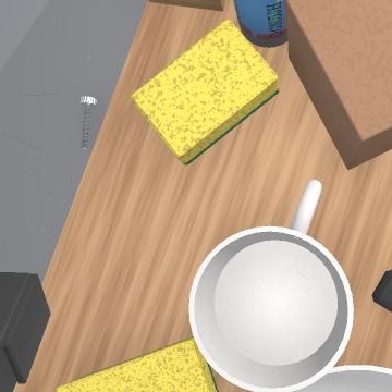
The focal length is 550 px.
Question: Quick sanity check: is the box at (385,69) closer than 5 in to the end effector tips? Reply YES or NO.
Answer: NO

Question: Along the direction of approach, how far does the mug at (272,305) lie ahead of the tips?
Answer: About 6.0 in, forward only.

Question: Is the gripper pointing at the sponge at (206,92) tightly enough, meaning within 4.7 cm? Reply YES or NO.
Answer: NO

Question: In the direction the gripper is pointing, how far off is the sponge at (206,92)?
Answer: Approximately 9.5 in.

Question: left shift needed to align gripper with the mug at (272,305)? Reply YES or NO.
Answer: NO

